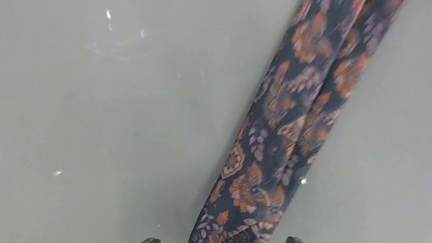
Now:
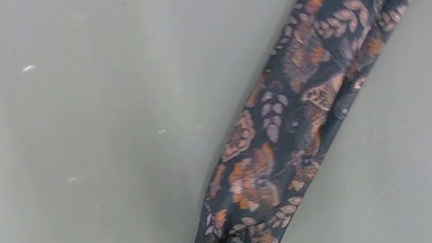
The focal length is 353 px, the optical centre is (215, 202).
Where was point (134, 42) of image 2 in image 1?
[141, 144]
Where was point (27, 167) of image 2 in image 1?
[42, 238]
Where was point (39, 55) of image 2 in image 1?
[61, 148]
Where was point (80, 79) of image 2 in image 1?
[94, 170]
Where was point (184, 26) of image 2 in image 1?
[182, 135]
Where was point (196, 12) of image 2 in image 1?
[192, 125]
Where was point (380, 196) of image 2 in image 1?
out of view
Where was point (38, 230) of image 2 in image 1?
out of view
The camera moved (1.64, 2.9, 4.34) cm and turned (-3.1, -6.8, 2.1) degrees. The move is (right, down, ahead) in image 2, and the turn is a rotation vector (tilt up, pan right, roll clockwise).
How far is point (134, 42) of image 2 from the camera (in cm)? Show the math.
Match in image 1: (141, 144)
Lens distortion: small
Without the rotation = (141, 144) rotated by (3.1, 6.8, -2.1) degrees = (181, 127)
Shift in y = 127 − 42 = 85 px
Pixels from centre = 127 − 202 = -75 px
Depth = (focal length × move down − pixels from centre × move ahead) ÷ shift = (353 × 2.9 − (-75) × 4.34) ÷ 85 = (1023.7 − (-325.5)) ÷ 85 = 1349.2 ÷ 85 = 15.9 cm
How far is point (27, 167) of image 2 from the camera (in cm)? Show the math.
Match in image 1: (42, 238)
Lens distortion: small
Without the rotation = (42, 238) rotated by (3.1, 6.8, -2.1) degrees = (93, 223)
Shift in x = 93 − 27 = 66 px
Pixels from centre = 93 − 215 = -122 px
Depth = (focal length × move right − pixels from centre × move ahead) ÷ shift = (353 × 1.64 − (-122) × 4.34) ÷ 66 = (578.92 − (-529.48)) ÷ 66 = 1108.4 ÷ 66 = 16.8 cm
